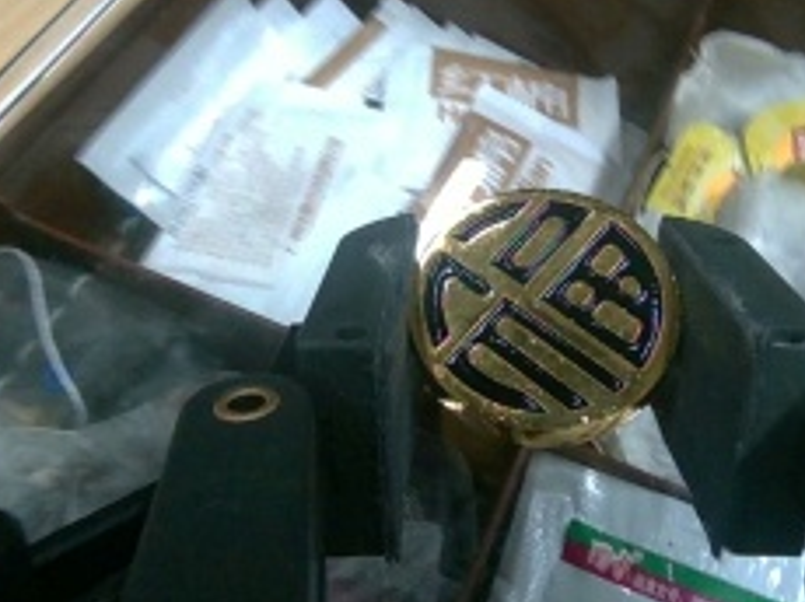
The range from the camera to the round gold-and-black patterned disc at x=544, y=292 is 9 cm.
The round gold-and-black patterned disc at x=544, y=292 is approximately 3 cm in width.
